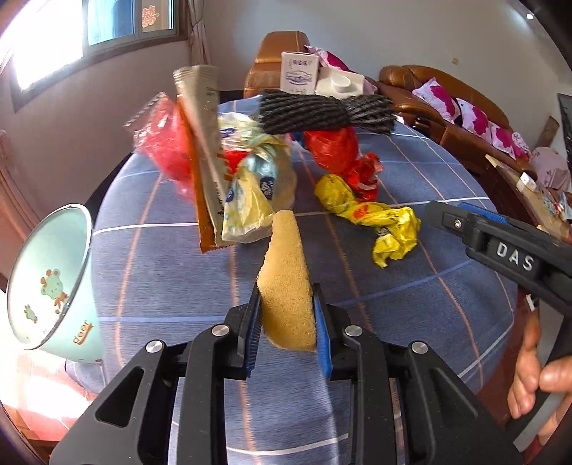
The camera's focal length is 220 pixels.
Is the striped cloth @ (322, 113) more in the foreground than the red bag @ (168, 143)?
Nope.

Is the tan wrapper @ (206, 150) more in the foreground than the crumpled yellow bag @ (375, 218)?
Yep.

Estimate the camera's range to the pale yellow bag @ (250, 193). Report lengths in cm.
The pale yellow bag @ (250, 193) is at a depth of 15.2 cm.

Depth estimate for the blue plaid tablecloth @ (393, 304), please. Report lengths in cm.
The blue plaid tablecloth @ (393, 304) sits 14.9 cm from the camera.

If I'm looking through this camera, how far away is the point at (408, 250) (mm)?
The z-distance from the camera to the point at (408, 250) is 165 mm.

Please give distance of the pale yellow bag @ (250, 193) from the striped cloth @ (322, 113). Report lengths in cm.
The actual distance between the pale yellow bag @ (250, 193) and the striped cloth @ (322, 113) is close to 8.8 cm.

